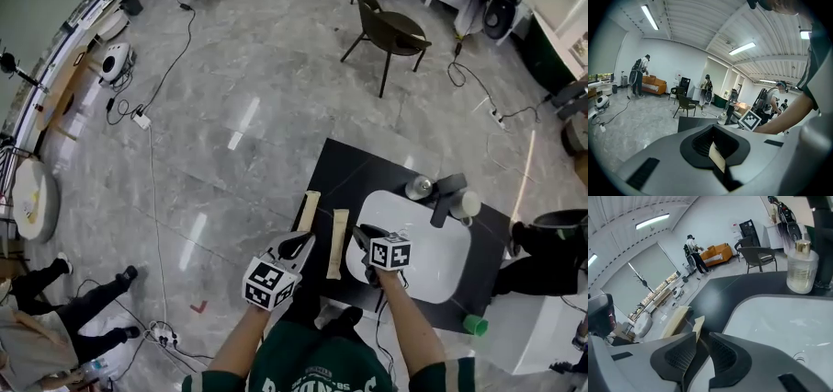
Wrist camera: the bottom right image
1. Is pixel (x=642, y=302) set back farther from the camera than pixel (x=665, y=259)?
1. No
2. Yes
1
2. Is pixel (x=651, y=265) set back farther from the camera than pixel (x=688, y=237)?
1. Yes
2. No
1
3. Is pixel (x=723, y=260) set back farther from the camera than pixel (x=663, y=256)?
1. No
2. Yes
1
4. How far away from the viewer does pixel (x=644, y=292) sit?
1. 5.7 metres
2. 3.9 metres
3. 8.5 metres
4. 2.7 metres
4
